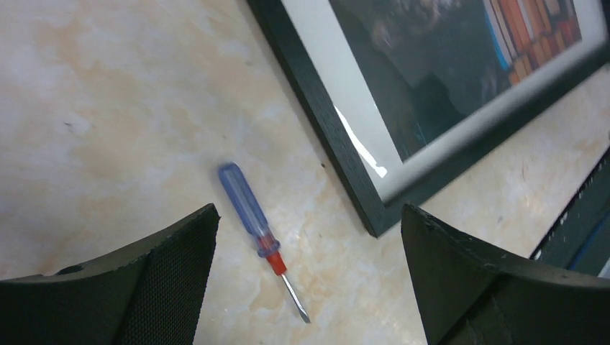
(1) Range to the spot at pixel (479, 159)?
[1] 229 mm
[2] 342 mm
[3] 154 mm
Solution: 2
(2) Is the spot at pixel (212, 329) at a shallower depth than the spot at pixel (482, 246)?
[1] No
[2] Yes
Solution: 1
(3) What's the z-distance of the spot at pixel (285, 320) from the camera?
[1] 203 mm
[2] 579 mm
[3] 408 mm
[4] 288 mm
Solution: 4
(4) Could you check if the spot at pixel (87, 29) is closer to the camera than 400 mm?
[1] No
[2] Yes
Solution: 2
